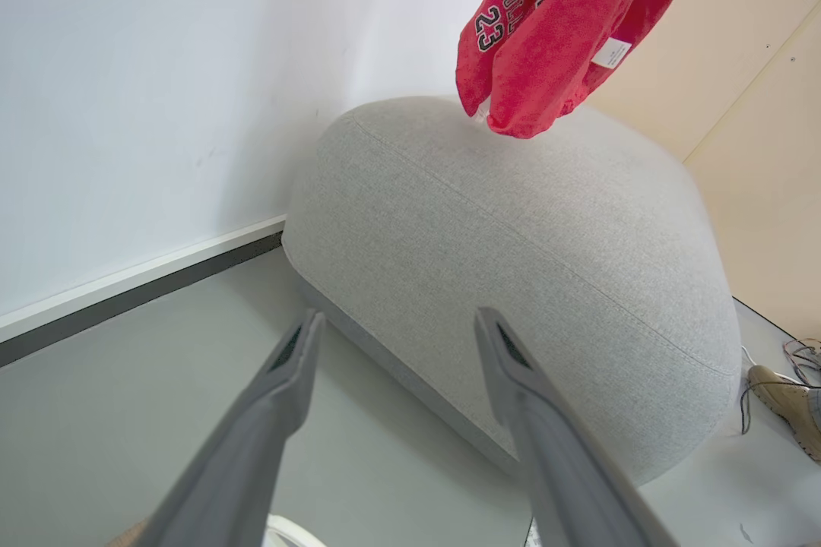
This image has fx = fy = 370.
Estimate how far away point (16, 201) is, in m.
0.332
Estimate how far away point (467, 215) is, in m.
0.392
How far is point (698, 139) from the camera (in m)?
1.288
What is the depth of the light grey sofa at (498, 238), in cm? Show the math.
True size ≈ 52.8 cm
Opposite edges: (349, 112), (720, 426)
Apparent size = √((720 − 349)² + (426 − 112)²) = 486 px
Distance from the camera = focal length × true size ÷ apparent size = 370 × 52.8 ÷ 486 = 40.2 cm
